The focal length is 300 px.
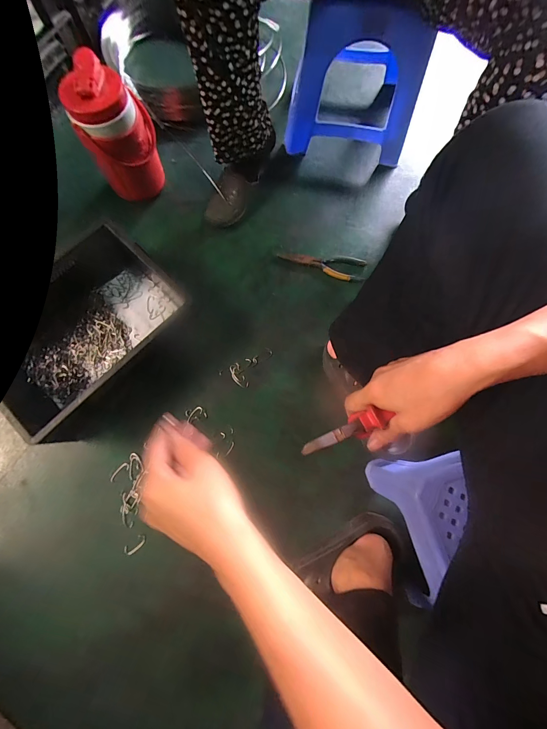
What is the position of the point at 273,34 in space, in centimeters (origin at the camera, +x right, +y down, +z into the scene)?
(-0.1, -86.3, 78.4)

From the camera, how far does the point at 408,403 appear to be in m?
0.255

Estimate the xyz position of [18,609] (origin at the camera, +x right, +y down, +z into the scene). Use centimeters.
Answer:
(-44.3, 42.5, 52.0)

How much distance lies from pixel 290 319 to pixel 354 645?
53.2 centimetres

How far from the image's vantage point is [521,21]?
13.10 inches

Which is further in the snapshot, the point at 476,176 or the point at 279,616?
the point at 476,176

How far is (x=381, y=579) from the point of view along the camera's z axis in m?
0.407

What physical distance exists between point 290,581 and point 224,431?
15.16 inches

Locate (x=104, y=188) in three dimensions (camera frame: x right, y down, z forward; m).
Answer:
(-0.370, -0.387, 0.658)

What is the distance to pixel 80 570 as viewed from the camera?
547 mm

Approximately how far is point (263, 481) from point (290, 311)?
0.352 meters

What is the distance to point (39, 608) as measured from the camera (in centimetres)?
52.3

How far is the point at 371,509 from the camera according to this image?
53.1 centimetres

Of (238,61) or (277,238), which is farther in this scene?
(277,238)

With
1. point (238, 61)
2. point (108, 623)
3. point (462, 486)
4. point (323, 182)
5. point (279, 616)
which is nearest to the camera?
point (279, 616)

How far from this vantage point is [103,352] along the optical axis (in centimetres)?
60.3

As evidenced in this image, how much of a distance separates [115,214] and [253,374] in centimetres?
49.5

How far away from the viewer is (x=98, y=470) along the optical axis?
0.585m

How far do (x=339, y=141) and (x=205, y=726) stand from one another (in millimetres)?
1128

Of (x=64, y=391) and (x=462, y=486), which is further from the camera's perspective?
(x=64, y=391)

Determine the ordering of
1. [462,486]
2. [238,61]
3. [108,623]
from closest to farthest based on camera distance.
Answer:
[462,486]
[238,61]
[108,623]

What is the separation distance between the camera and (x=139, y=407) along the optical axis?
57.7cm

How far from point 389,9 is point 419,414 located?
0.590 meters
